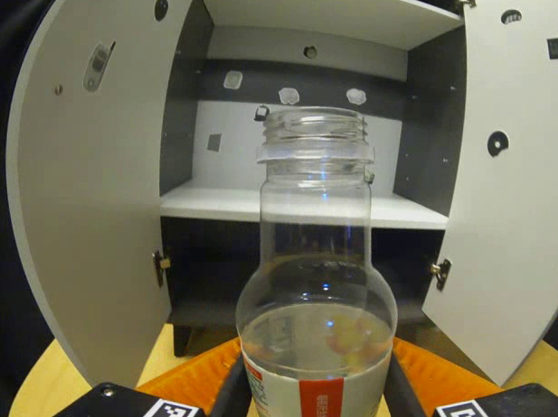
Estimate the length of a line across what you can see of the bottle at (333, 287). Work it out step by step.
True size ≈ 5.4 cm
Edges: (252, 276), (393, 296)
Size in pixels = √((393 - 252)² + (296 - 276)²) = 142 px
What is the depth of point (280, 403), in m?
0.093
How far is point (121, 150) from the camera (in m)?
0.247
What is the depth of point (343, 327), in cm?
9.3
